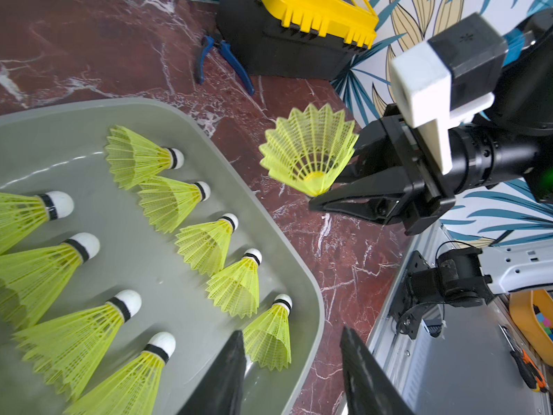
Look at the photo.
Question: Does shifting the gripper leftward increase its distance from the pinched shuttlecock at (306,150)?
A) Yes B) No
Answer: A)

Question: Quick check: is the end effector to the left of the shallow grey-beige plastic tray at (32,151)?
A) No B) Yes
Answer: A)

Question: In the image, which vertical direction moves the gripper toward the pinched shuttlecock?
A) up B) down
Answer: A)

